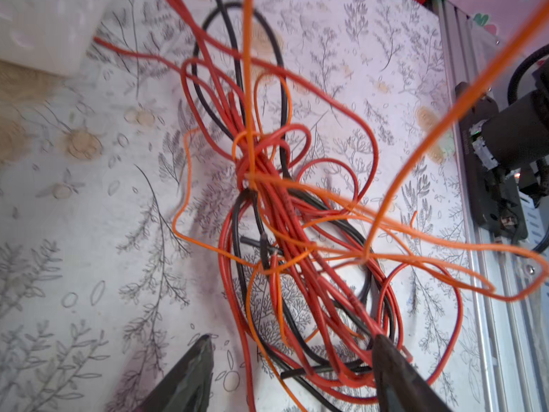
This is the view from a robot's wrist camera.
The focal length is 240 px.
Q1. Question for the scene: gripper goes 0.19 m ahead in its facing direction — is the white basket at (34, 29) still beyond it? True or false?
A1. False.

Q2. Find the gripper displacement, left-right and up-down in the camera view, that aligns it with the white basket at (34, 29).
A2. Left by 0.138 m, up by 0.113 m.

